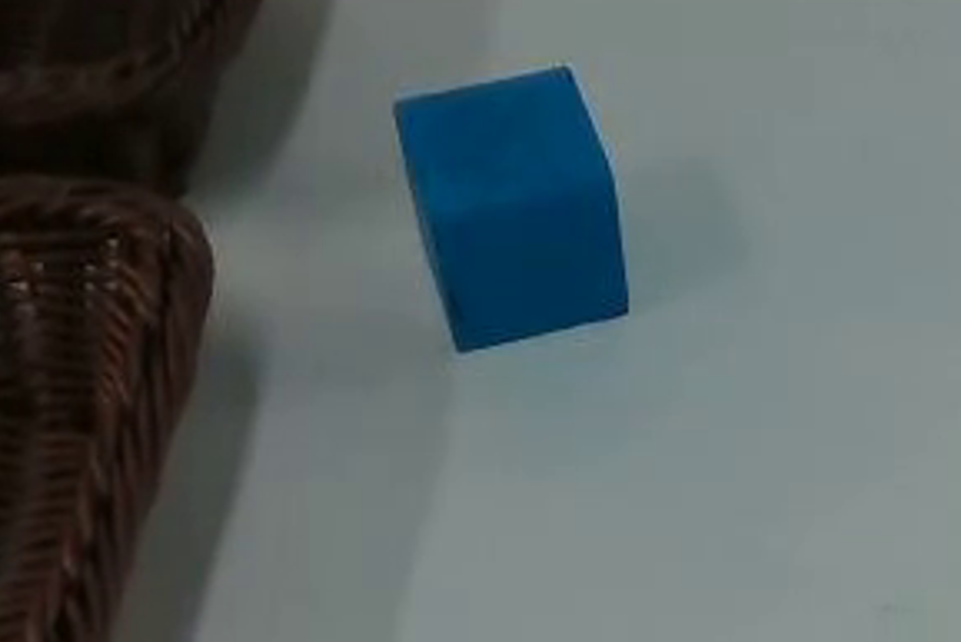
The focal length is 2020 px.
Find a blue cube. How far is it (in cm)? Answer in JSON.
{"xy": [503, 158], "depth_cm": 52.3}
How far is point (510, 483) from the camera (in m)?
0.515
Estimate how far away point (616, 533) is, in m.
0.504
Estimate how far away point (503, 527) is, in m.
0.507
